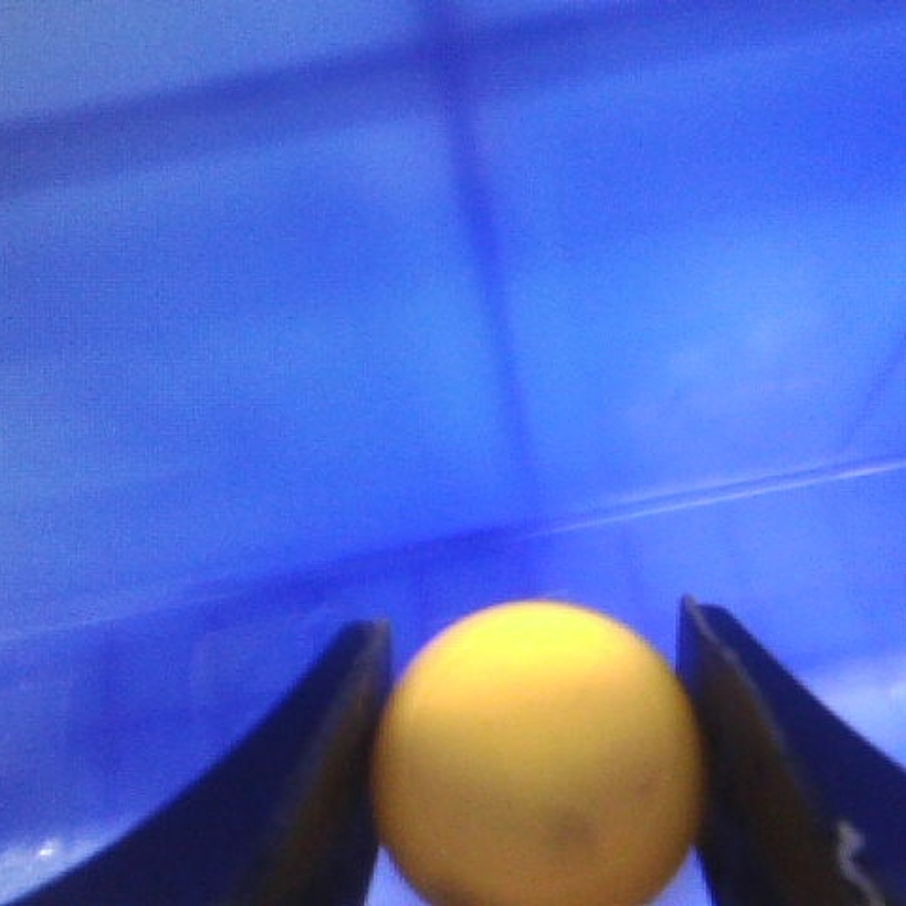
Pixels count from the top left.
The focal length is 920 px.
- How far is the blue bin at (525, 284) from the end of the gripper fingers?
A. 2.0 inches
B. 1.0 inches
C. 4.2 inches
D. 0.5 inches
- A. 2.0 inches
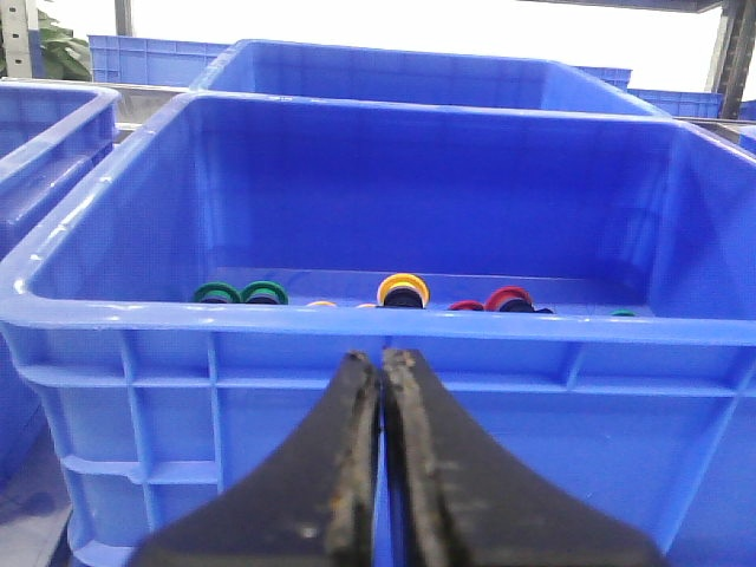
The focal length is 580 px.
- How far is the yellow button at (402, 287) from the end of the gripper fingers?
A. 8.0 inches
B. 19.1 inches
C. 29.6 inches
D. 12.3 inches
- D. 12.3 inches
